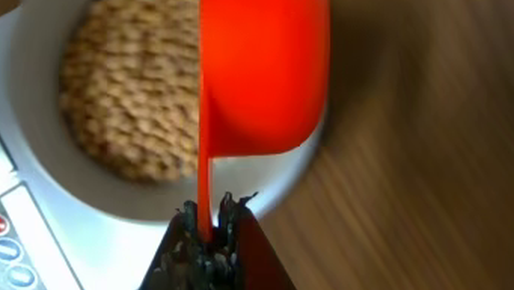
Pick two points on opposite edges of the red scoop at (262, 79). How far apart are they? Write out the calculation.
Real size ≈ 2.7 cm
Edges: (200, 79), (325, 80)
Size in pixels = √((325 − 200)² + (80 − 79)²) = 125 px
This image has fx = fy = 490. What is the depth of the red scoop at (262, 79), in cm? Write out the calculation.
Distance from the camera = focal length × real size / size in pixels = 490 × 2.7 / 125 = 10.6 cm
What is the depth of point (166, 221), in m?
0.184
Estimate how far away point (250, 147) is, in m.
0.105
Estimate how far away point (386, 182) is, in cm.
26.8
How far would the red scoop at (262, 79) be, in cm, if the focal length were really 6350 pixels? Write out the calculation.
Distance from the camera = focal length × real size / size in pixels = 6350 × 2.7 / 125 = 137.2 cm
